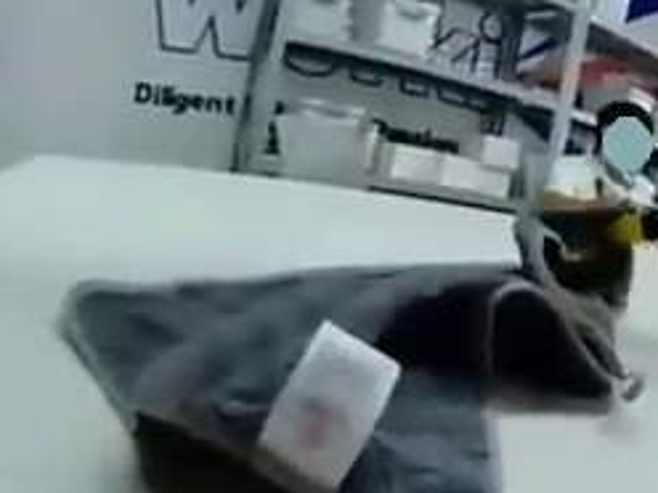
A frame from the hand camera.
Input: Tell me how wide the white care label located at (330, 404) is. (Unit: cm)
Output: roughly 3.0 cm
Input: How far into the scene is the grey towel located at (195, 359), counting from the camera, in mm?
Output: roughly 214 mm
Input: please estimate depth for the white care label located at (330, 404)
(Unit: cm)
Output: roughly 17.4 cm
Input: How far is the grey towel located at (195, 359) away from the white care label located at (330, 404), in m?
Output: roughly 0.074 m
